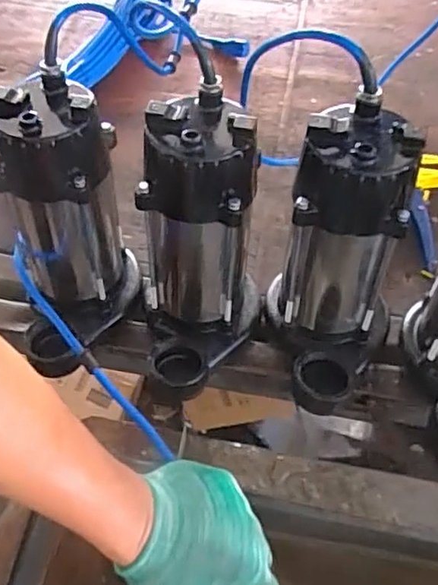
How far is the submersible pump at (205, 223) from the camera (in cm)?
53.5
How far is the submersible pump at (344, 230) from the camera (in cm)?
51.6
